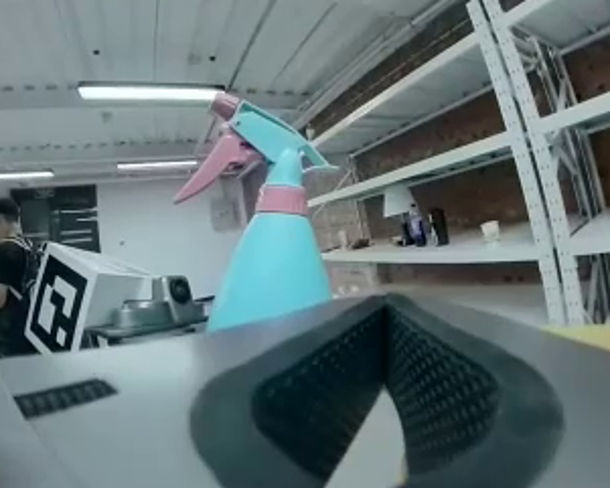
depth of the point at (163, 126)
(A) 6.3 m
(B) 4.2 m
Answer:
B
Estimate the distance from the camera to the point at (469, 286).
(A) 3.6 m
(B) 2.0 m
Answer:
B
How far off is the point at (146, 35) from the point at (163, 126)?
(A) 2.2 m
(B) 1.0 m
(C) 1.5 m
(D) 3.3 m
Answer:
A
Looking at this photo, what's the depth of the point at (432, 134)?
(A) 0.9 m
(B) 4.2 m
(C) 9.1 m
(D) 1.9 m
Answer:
D
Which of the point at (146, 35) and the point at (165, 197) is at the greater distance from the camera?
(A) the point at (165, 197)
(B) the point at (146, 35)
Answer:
A
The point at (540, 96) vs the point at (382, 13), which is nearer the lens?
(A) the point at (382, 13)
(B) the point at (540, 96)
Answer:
B
